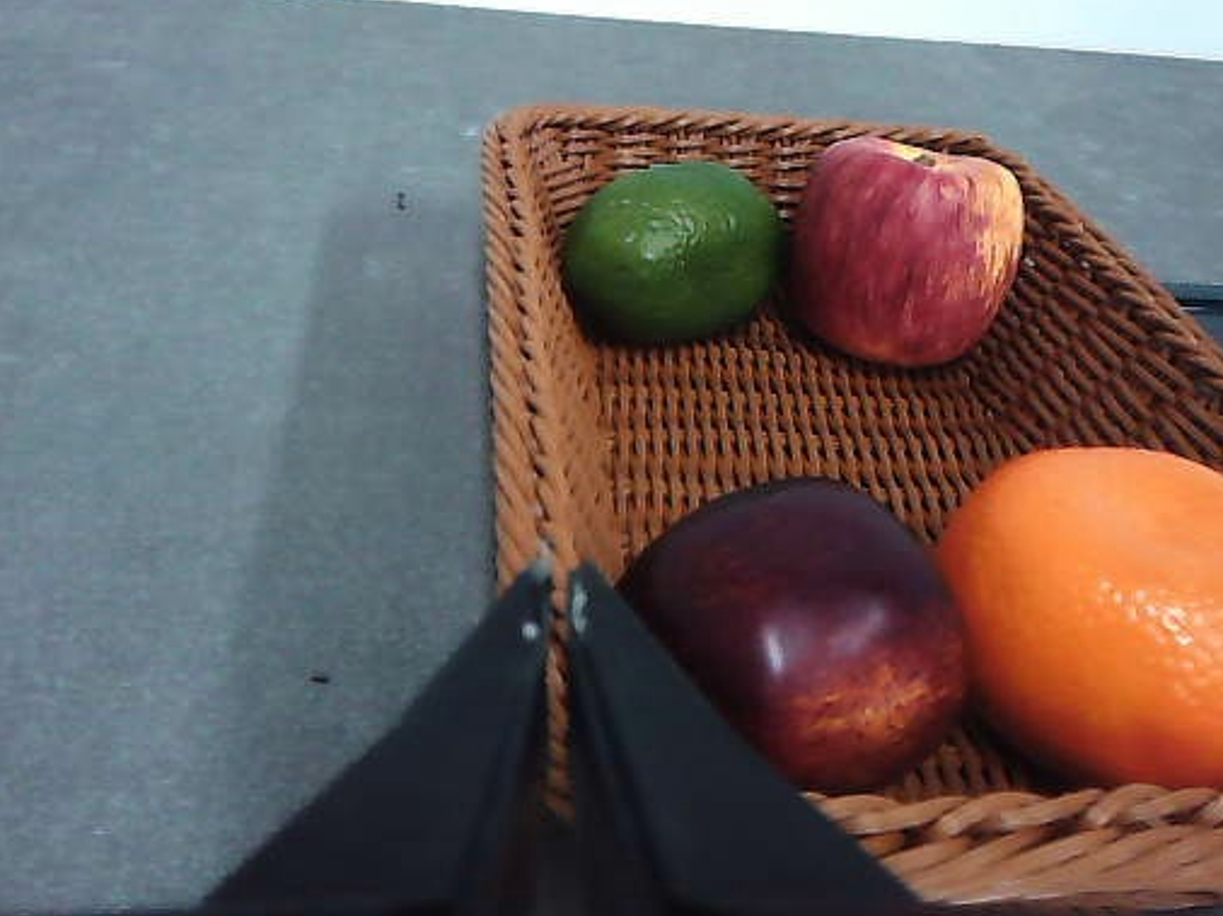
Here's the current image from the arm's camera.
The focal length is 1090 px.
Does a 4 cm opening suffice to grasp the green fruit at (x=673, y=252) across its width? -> no
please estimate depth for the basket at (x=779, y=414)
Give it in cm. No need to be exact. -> 34 cm
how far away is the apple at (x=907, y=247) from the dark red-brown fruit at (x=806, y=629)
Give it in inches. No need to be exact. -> 7 in
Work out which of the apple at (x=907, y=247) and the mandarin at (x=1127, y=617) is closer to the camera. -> the mandarin
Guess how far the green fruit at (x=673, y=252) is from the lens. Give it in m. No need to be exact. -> 0.34 m
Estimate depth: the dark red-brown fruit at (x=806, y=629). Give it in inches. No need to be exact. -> 8 in
